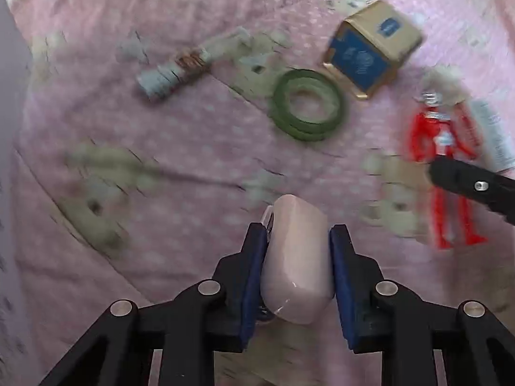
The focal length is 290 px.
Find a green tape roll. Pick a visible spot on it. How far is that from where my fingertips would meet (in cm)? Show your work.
Where the fingertips would meet: pixel (296, 232), depth ≈ 13.1 cm
Green tape roll: pixel (298, 81), depth ≈ 18.8 cm
Forward = object depth − fingertip depth = 18.8 − 13.1 = 5.7 cm
Right of the fingertips ≈ 0.1 cm
Down from the fingertips ≈ -8.4 cm
Distance = √(forward² + right² + down²) = √(5.7² + 0.1² + (-8.4)²) = 10.2 cm
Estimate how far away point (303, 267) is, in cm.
9.6
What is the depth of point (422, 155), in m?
0.197
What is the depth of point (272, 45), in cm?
19.9
